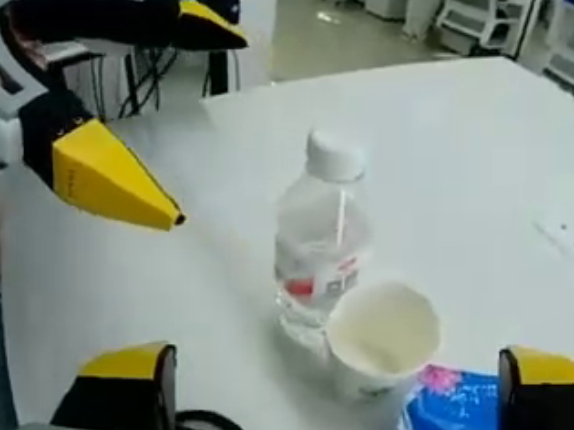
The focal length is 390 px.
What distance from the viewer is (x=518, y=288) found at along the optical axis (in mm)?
337

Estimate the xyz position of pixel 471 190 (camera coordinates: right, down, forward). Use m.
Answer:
(0.233, -0.029, 0.451)

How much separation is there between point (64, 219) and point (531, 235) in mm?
538

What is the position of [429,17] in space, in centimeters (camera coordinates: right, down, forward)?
(121.8, -172.9, 289.5)

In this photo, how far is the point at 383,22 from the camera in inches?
138.83

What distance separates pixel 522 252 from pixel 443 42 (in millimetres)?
2914

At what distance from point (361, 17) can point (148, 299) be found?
4.00 meters

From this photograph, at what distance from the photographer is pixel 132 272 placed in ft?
1.11

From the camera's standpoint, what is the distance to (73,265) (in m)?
0.34

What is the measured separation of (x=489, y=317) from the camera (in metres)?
0.31

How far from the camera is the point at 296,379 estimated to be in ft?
0.90

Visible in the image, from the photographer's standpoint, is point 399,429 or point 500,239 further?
point 500,239

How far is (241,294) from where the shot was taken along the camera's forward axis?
0.33 meters

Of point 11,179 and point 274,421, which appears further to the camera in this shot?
point 11,179

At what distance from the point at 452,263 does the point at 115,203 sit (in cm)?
34.5

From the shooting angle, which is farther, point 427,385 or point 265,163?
point 265,163

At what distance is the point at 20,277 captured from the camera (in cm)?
31.8

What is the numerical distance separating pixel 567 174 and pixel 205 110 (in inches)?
22.90

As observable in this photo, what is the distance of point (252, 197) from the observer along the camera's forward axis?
42.2 centimetres

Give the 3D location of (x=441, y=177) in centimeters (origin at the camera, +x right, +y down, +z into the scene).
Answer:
(19.9, -4.7, 46.8)

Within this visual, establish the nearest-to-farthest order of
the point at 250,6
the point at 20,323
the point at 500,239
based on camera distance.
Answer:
1. the point at 20,323
2. the point at 500,239
3. the point at 250,6

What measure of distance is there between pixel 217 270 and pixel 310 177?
17.7 centimetres

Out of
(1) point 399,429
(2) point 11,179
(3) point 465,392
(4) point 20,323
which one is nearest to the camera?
(1) point 399,429
